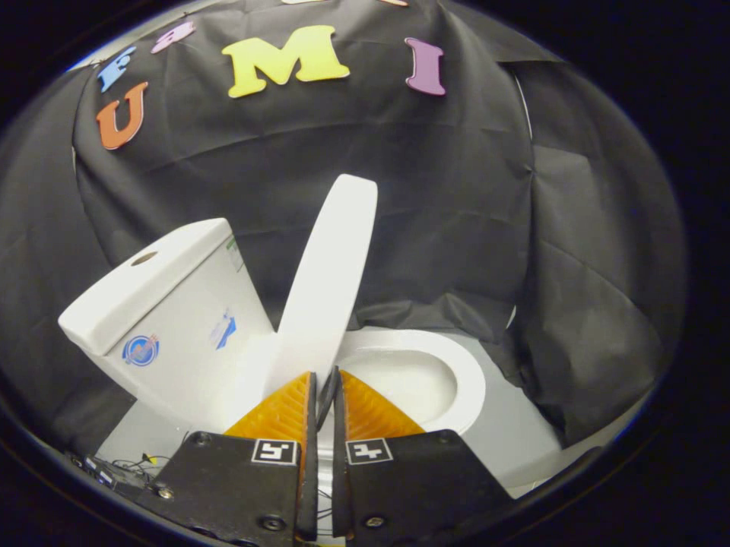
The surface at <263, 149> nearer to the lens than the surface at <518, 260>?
Yes
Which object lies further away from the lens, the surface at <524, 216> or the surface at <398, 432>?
It's the surface at <524, 216>.
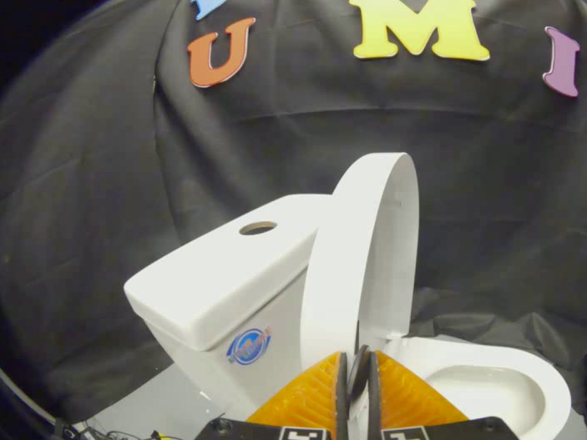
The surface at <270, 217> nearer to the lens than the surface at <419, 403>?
No
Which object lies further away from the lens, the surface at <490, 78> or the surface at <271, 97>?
It's the surface at <271, 97>.
